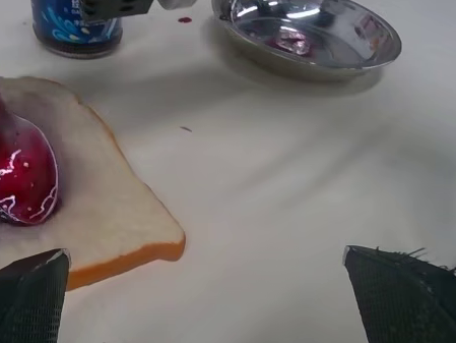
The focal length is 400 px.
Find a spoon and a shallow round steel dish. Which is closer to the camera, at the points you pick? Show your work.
Spoon: pixel (14, 154), depth ≈ 14.8 cm
Shallow round steel dish: pixel (305, 32), depth ≈ 33.6 cm
Compare the depths: 14.8 < 33.6
Closer to the camera: spoon
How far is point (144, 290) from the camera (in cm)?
15.8
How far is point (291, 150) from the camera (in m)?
0.232
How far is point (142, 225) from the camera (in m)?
0.166
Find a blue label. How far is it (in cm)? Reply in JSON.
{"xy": [59, 21], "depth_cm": 24.5}
